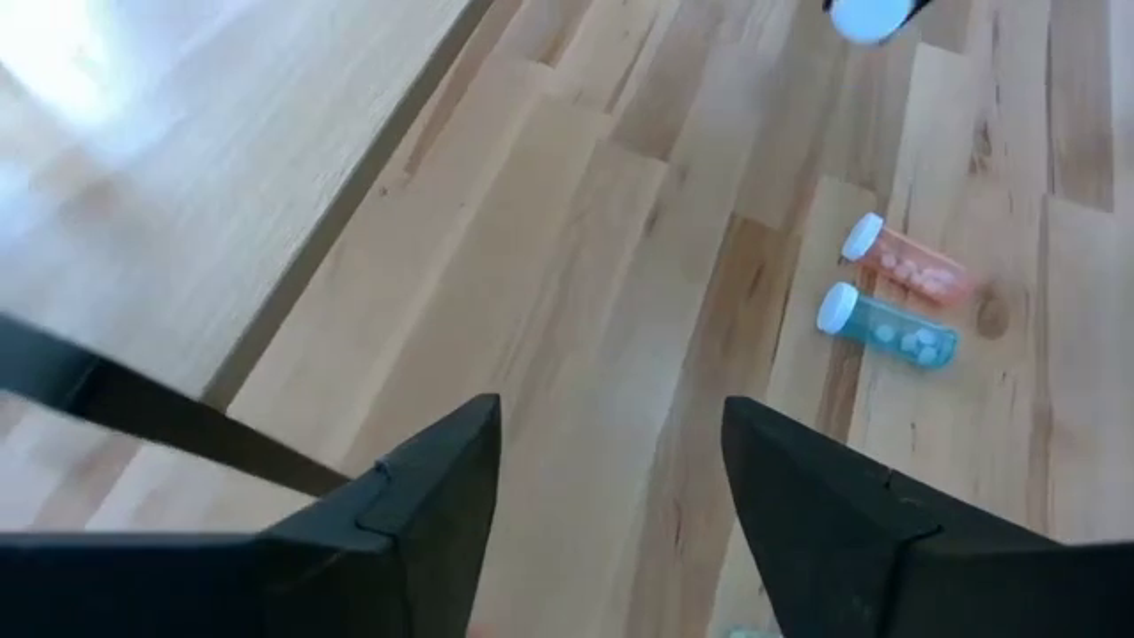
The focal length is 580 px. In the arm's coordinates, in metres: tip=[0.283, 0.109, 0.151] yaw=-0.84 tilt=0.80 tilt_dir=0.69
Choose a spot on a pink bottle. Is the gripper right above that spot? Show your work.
Pink bottle: at (908, 266)
Where the gripper would land: (580, 525)
Gap right in the picture ≈ 0.182 m
Gap up in the picture ≈ 0.135 m
Picture right, in the arm's axes = (cos(yaw), sin(yaw)) = (cos(-0.84), sin(-0.84)) = (0.667, -0.745)
Picture up, in the arm's axes = (-sin(yaw), cos(yaw)) = (0.745, 0.667)
Move = gap right * picture right + gap up * picture up = 0.182 * (0.667, -0.745) + 0.135 * (0.745, 0.667) = (0.222, -0.046) m
Goal = tip + move = (0.283, 0.109) + (0.222, -0.046) = (0.505, 0.063) m
Distance to move = sqrt(0.222^2 + (-0.046)^2) = 0.227 m
Lined up (within 0.02 m)? 0.227 >= 0.02, so no
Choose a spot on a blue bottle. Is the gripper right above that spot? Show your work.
Blue bottle: at (886, 328)
Where the gripper would land: (580, 525)
Gap right in the picture ≈ 0.158 m
Gap up in the picture ≈ 0.095 m
Picture right, in the arm's axes = (cos(yaw), sin(yaw)) = (cos(-0.84), sin(-0.84)) = (0.667, -0.745)
Picture up, in the arm's axes = (-sin(yaw), cos(yaw)) = (0.745, 0.667)
Move = gap right * picture right + gap up * picture up = 0.158 * (0.667, -0.745) + 0.095 * (0.745, 0.667) = (0.176, -0.054) m
Goal = tip + move = (0.283, 0.109) + (0.176, -0.054) = (0.459, 0.055) m
Distance to move = sqrt(0.176^2 + (-0.054)^2) = 0.184 m
Lined up (within 0.02 m)? 0.184 >= 0.02, so no
